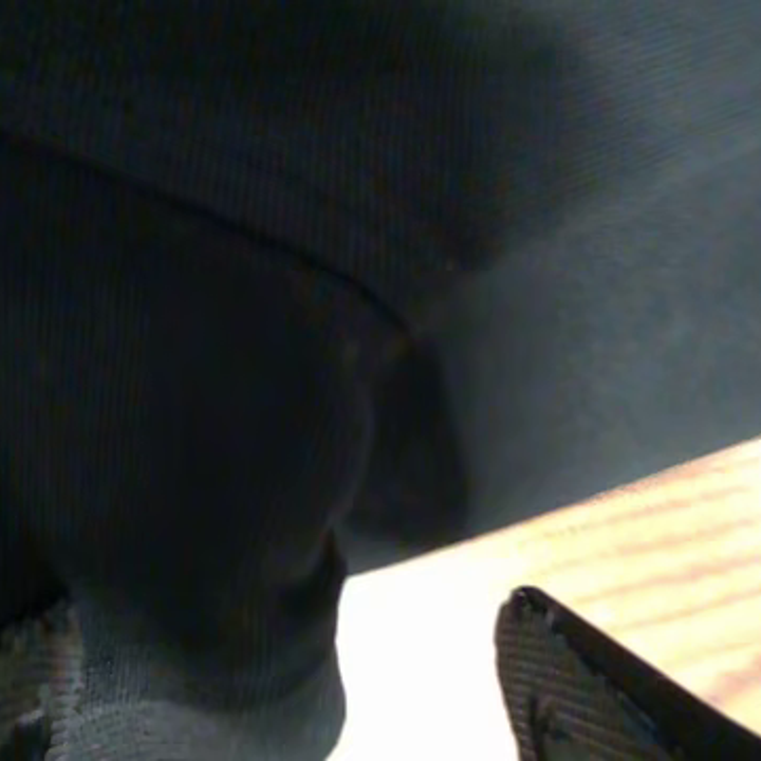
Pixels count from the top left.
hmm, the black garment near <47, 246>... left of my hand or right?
left

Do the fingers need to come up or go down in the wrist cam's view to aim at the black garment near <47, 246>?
up

